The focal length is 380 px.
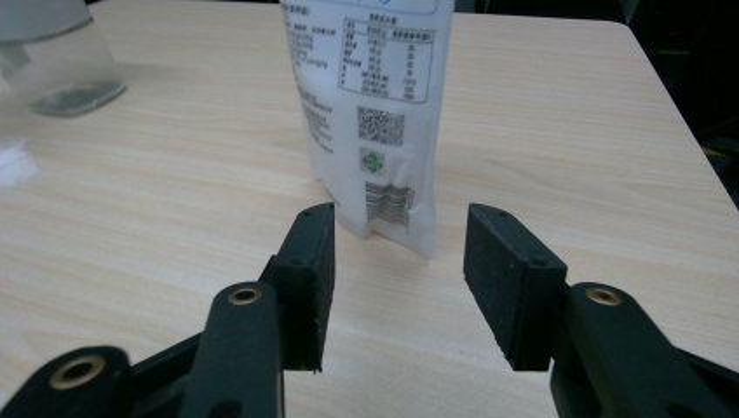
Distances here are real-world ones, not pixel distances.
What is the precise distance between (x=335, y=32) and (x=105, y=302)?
0.171 meters

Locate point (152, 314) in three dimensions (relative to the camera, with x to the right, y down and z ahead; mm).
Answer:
(-105, 51, 182)

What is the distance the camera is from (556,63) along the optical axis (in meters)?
0.383

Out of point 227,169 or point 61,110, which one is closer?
point 227,169

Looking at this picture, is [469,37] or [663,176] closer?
[663,176]

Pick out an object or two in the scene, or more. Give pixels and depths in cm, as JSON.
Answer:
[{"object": "jar", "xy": [56, 60], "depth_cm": 31.2}, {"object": "pouch", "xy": [370, 112], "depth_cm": 15.6}]

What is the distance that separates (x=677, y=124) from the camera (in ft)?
0.963

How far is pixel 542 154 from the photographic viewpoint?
27.0cm

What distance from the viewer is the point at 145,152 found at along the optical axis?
28.8 cm

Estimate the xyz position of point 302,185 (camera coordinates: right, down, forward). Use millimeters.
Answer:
(-44, -16, 253)

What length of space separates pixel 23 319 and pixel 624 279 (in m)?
0.297

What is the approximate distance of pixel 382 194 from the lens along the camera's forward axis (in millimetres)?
182

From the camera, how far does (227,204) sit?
9.53 inches

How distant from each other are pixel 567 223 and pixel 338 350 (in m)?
0.149

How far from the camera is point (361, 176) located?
0.180 m

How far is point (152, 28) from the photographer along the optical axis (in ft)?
1.686

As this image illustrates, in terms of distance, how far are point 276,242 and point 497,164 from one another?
0.518 feet

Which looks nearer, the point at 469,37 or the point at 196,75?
the point at 196,75
